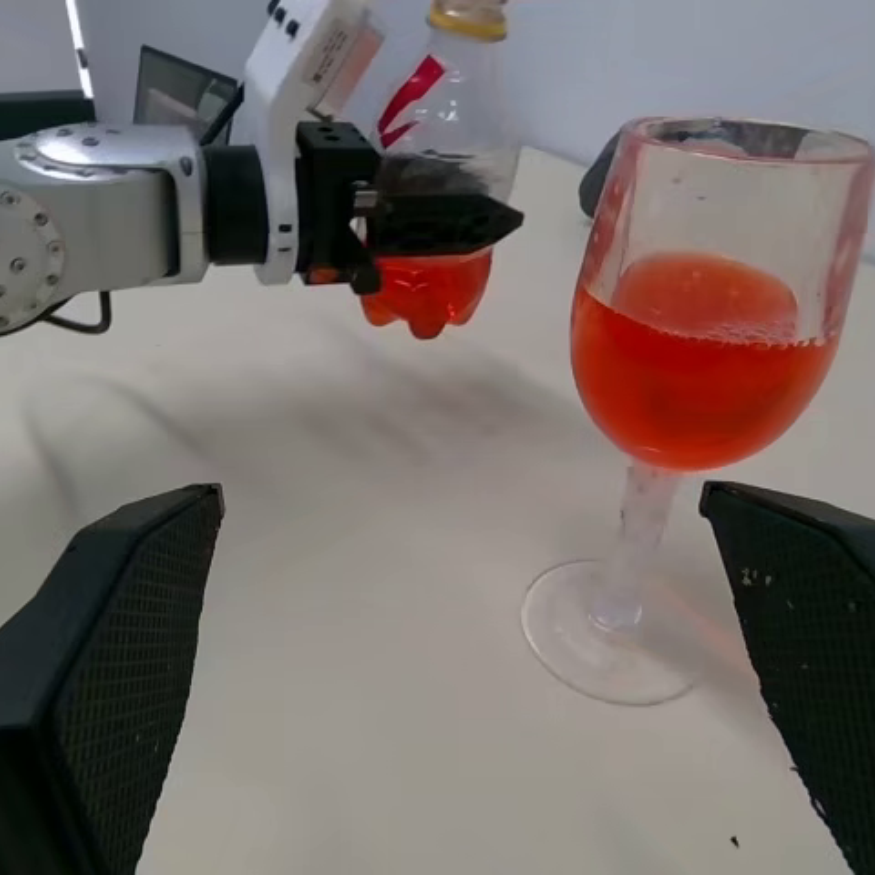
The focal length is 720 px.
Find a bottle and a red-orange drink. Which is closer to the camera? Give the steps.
Bottle: at (443, 126), depth ≈ 28.9 cm
Red-orange drink: at (695, 374), depth ≈ 18.2 cm
Compare the depths: 18.2 < 28.9
Answer: red-orange drink
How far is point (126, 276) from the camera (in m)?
0.284
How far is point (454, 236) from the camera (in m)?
0.312
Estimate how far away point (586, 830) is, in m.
0.215
